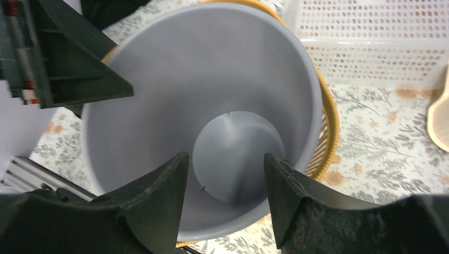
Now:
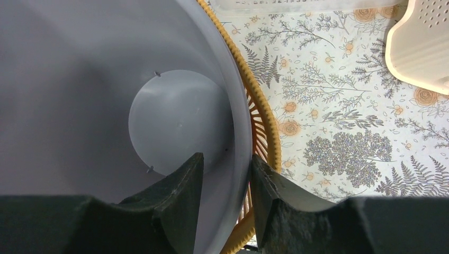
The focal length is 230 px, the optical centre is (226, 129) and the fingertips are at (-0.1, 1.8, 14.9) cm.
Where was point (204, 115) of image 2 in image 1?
[259, 150]
